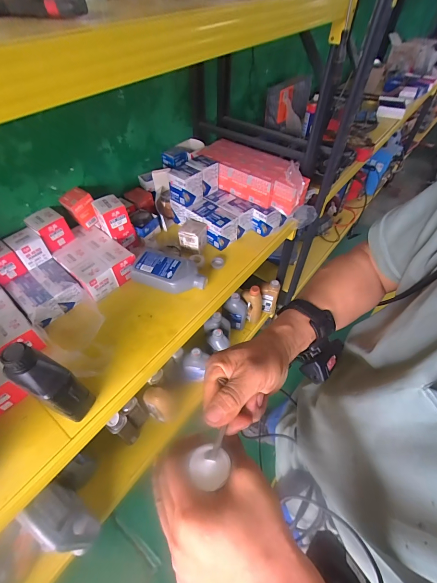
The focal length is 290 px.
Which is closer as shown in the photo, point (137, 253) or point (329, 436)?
point (329, 436)

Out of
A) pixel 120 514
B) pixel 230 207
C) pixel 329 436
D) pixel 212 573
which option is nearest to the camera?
pixel 212 573

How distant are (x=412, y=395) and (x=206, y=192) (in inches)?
34.65

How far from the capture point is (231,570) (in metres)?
0.213

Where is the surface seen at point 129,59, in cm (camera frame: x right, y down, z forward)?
(-9.2, -24.0, 29.5)

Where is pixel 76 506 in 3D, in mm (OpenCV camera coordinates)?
(-433, 654, 868)

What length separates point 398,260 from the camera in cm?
35.0

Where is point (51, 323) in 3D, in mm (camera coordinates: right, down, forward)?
(-456, 87, 776)

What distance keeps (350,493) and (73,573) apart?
4.082 ft

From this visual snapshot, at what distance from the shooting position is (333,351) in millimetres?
379

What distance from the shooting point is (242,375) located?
0.903 feet

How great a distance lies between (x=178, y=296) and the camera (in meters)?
0.830

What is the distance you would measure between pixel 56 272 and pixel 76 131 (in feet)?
1.325

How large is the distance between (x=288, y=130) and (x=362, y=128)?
14.16 inches

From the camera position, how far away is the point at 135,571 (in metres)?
1.073

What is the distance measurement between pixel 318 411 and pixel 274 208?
2.248ft

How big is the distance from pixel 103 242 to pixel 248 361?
720 mm

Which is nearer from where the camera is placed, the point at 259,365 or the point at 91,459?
the point at 259,365

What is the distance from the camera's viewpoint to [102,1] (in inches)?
15.78

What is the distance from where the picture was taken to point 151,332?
2.464 feet

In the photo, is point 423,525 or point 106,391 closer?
point 423,525

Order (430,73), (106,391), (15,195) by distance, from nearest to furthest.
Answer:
(106,391) → (15,195) → (430,73)

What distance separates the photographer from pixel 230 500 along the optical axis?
0.745ft
